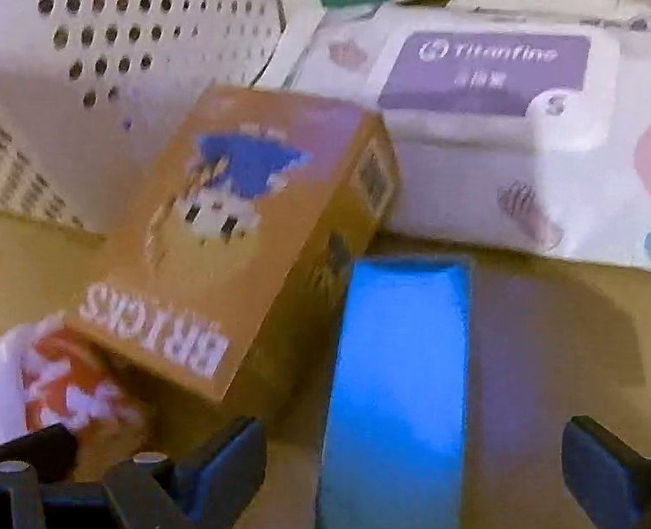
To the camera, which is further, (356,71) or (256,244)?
(356,71)

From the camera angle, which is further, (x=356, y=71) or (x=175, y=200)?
(x=356, y=71)

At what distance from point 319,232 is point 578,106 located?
10.7cm

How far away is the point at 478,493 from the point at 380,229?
0.340 feet

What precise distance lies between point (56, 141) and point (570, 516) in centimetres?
22.6

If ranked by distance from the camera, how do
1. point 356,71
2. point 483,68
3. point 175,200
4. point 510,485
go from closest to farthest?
point 510,485, point 175,200, point 483,68, point 356,71

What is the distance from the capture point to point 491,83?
0.779 feet

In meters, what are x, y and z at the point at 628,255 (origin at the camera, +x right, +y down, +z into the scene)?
(0.101, -0.003, 0.198)

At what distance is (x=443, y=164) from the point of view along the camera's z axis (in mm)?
234

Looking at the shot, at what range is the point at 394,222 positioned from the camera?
23.9cm

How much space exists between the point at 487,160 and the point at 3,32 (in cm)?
18.0

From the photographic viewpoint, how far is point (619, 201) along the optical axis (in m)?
0.202

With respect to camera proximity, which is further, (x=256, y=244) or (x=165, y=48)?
(x=165, y=48)

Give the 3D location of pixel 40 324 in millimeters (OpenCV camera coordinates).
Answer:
(-110, 22, 227)

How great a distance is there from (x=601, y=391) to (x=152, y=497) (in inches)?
6.11

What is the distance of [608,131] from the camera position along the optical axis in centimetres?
21.1

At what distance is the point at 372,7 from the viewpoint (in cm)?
30.7

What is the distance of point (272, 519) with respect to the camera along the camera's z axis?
19.2 cm

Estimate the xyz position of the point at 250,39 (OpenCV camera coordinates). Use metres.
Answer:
(-0.041, -0.117, 0.319)

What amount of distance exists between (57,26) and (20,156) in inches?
2.56

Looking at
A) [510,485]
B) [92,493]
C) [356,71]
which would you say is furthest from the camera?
[356,71]

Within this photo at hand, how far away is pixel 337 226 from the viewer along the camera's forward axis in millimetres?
206

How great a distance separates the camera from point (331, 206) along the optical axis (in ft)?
0.656
